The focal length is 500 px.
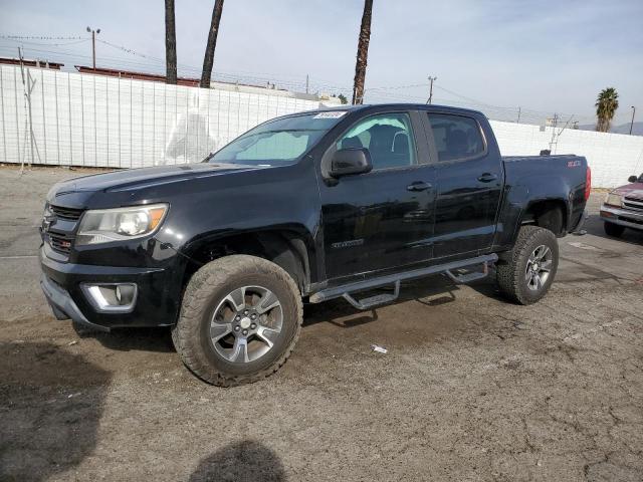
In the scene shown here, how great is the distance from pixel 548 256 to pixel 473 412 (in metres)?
2.91

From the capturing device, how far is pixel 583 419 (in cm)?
309

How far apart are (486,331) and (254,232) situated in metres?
2.48

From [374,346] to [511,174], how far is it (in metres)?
2.25

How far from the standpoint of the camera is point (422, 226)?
13.7ft

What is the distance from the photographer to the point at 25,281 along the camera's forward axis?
5203 mm

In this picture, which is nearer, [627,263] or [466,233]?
[466,233]

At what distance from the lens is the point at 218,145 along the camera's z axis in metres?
14.8

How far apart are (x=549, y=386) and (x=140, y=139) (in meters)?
13.1

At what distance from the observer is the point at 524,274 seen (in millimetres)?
5180

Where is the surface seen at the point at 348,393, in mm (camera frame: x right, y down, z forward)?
(176, 1005, 3297)

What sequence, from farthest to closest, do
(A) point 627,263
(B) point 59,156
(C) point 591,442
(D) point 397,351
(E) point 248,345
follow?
(B) point 59,156, (A) point 627,263, (D) point 397,351, (E) point 248,345, (C) point 591,442

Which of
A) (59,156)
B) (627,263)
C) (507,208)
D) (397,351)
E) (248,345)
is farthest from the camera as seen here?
(59,156)

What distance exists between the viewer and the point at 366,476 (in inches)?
97.3

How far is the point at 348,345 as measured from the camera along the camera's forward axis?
406 cm

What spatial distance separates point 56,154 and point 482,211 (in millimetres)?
12428

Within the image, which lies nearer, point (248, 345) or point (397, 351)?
point (248, 345)

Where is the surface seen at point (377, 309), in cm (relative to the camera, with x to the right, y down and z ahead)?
(56, 69, 498)

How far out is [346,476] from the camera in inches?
97.1

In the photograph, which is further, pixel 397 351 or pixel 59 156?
pixel 59 156

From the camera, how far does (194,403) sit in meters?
3.10

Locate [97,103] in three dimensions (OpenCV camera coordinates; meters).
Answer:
(-6.01, -3.69, 13.42)

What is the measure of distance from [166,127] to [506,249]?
11.6 metres
